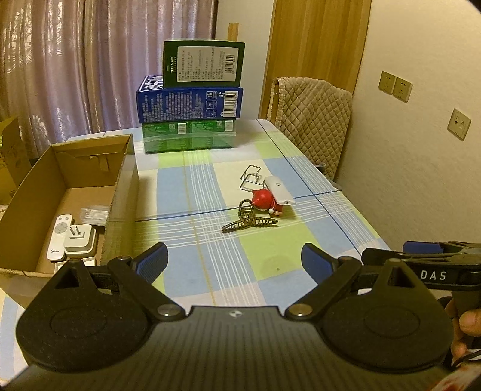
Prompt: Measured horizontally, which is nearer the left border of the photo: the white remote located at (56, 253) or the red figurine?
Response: the white remote

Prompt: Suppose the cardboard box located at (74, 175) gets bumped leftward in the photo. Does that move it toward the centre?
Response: no

